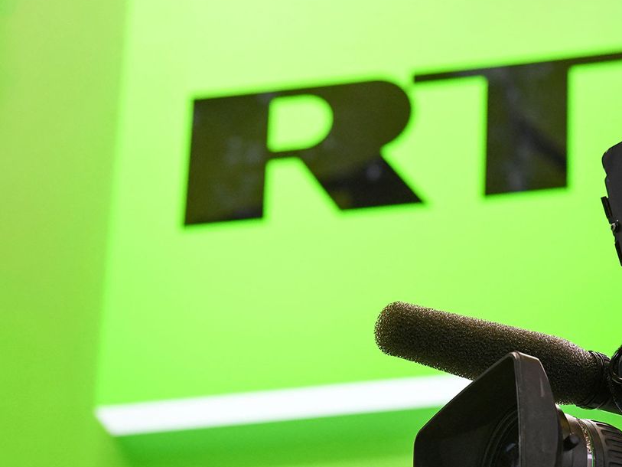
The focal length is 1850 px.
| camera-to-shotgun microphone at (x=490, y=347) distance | 1.3 metres. |
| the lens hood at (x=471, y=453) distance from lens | 1.3 metres. |
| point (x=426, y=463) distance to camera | 1.3 metres. |
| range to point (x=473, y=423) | 1.3 metres. |
